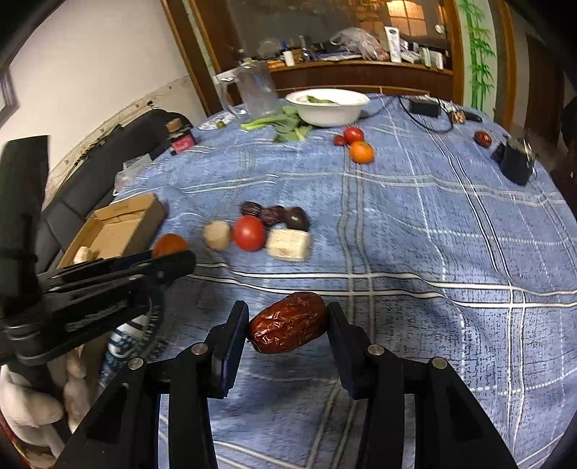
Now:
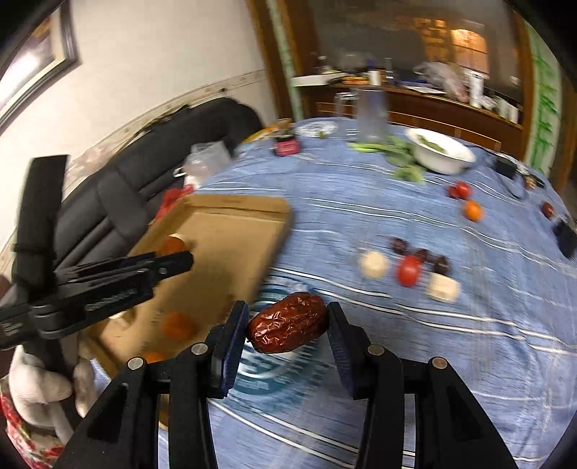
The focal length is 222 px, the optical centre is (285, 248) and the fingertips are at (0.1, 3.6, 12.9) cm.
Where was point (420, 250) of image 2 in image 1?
[272, 208]
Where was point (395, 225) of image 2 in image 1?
[259, 190]
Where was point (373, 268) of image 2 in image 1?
[213, 238]
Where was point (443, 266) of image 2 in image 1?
[297, 220]
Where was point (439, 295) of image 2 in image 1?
[283, 253]
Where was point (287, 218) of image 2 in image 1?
[154, 211]
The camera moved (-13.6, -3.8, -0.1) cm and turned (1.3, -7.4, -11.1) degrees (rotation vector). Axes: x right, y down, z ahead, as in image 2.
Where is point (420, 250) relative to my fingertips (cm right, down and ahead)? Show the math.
In image 1: (272, 208)
Lens distortion: too large to triangulate
Estimated depth ≈ 22.5 cm
Right of the camera ≈ 15.8 cm
Down from the camera ≈ 0.2 cm
Offset = (right, down, depth) - fingertips = (15.8, 0.2, 22.5) - (0.1, 3.6, 12.9) = (15.7, -3.4, 9.6) cm
Would closing now pinch that exact spot? no
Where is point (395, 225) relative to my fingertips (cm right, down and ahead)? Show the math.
In image 1: (259, 190)
Lens distortion: too large to triangulate
Estimated depth ≈ 27.5 cm
Right of the camera ≈ 15.1 cm
Down from the camera ≈ -3.1 cm
Offset = (right, down, depth) - fingertips = (15.1, -3.1, 27.5) - (0.1, 3.6, 12.9) = (15.0, -6.7, 14.6) cm
Would closing now pinch that exact spot? no
